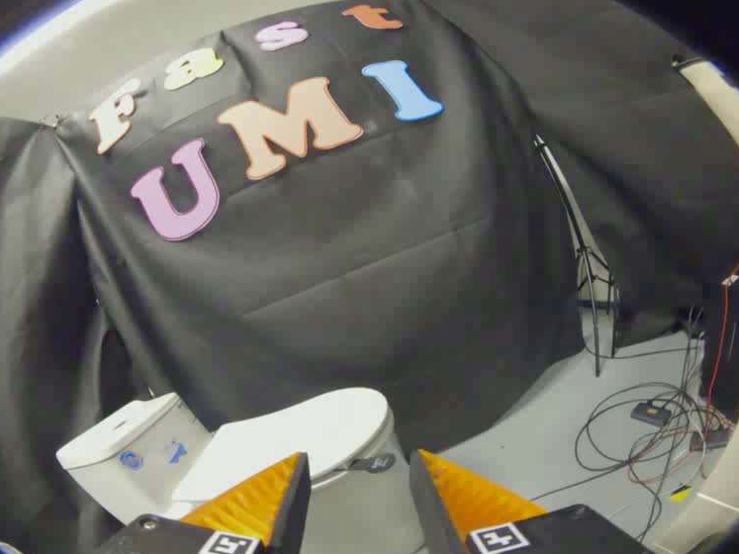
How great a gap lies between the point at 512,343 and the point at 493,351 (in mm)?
68

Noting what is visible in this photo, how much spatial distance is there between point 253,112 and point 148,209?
1.496ft

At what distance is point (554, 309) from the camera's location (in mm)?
876

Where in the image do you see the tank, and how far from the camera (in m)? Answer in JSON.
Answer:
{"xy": [127, 455], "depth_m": 0.300}

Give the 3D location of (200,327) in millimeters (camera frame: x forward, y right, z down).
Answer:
(762, -456, 146)

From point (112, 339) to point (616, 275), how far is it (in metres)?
1.49

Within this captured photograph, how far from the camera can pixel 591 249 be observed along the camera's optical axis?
863mm

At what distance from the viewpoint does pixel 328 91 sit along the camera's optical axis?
804 millimetres

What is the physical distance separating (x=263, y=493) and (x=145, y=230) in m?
0.98

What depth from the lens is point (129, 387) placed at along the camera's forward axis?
23.80 inches

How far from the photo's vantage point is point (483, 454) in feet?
2.06

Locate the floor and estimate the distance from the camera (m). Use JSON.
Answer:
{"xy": [533, 425], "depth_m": 0.660}

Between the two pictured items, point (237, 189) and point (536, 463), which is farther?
point (237, 189)

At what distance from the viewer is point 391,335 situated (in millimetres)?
791

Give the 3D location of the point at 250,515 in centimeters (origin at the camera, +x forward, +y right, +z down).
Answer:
(6.8, -3.9, 8.6)

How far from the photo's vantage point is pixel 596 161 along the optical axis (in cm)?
68.2

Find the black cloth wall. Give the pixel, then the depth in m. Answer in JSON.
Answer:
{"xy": [334, 267], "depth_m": 0.789}

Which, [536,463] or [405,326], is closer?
[536,463]

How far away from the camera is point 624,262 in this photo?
731mm
